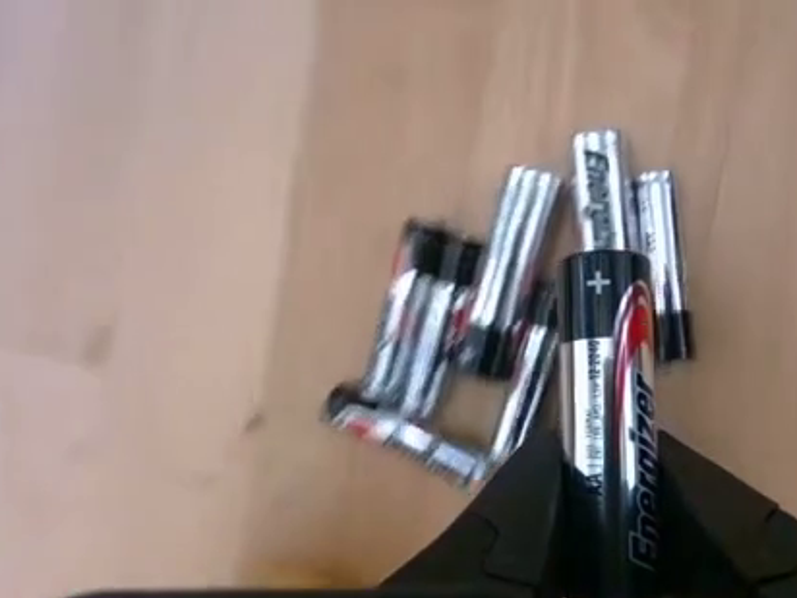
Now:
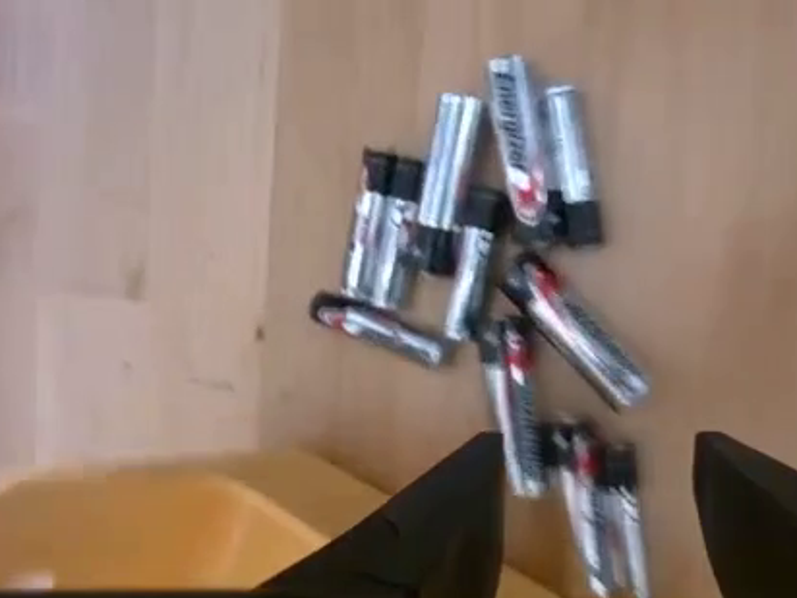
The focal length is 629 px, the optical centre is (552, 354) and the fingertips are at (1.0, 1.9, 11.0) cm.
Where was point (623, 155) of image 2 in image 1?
[721, 255]
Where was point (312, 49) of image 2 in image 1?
[352, 96]
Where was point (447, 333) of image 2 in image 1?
[492, 451]
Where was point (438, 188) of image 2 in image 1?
[498, 278]
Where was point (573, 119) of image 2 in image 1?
[669, 211]
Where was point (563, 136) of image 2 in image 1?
[657, 231]
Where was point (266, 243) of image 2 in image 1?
[273, 320]
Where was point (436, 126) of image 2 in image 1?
[502, 205]
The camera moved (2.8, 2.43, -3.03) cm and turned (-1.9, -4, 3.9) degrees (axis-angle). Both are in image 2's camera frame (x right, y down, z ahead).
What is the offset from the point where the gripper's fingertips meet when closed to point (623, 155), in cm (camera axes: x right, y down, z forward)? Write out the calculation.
Match in image 1: (721, 255)
Lens distortion: small
With the camera's turn undone = (721, 255) rotated by (1.9, 4, -3.9) degrees = (762, 218)
Parallax in x = 762 - 623 = 139 px
Pixels from centre = 762 - 552 = 210 px
Depth = (focal length × move right - pixels from centre × move ahead) / parallax = (629 × 2.8 - 210 × (-3.03)) / 139 = (1761.2 - (-636.3)) / 139 = 2397.5 / 139 = 17.2 cm
Right of the camera = (x - centre x) × depth / focal length = (623 - 552) × 17.2 / 629 = 1.9 cm
Down from the camera = (y - centre y) × depth / focal length = (155 - 354) × 17.2 / 629 = -5.4 cm
From the fingertips = (right, down, depth) - fingertips = (1.9, -5.4, 17.2) - (1.0, 1.9, 11.0) = (0.9, -7.3, 6.2) cm
Between the fingers? no
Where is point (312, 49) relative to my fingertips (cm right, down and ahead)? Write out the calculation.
Match in image 1: (352, 96)
Lens distortion: small
With the camera's turn undone = (352, 96) rotated by (1.9, 4, -3.9) degrees = (379, 90)
Parallax in x = 379 - 312 = 67 px
Pixels from centre = 379 - 552 = -173 px
Depth = (focal length × move right - pixels from centre × move ahead) / parallax = (629 × 2.8 - (-173) × (-3.03)) / 67 = (1761.2 - 524.19) / 67 = 1237.01 / 67 = 18.5 cm
Right of the camera = (x - centre x) × depth / focal length = (312 - 552) × 18.5 / 629 = -7.1 cm
Down from the camera = (y - centre y) × depth / focal length = (49 - 354) × 18.5 / 629 = -9.0 cm
From the fingertips = (right, down, depth) - fingertips = (-7.1, -9.0, 18.5) - (1.0, 1.9, 11.0) = (-8.1, -10.9, 7.5) cm
Between the fingers? no
